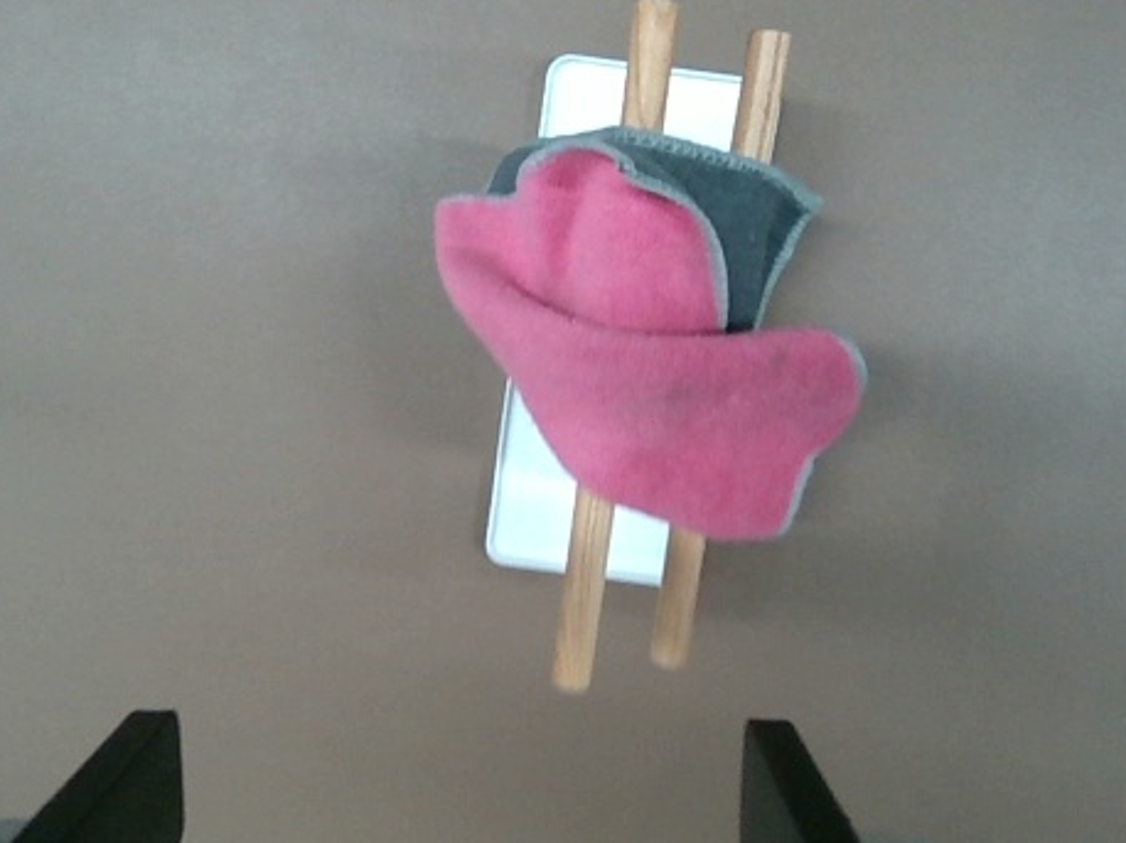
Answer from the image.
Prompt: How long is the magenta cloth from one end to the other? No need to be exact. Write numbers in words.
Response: Eighteen centimetres.

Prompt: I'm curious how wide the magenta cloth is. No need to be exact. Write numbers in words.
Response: Nine centimetres.

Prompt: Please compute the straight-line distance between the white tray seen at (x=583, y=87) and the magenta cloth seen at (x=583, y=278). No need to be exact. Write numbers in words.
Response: Fourteen centimetres.

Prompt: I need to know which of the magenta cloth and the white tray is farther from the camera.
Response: The white tray.

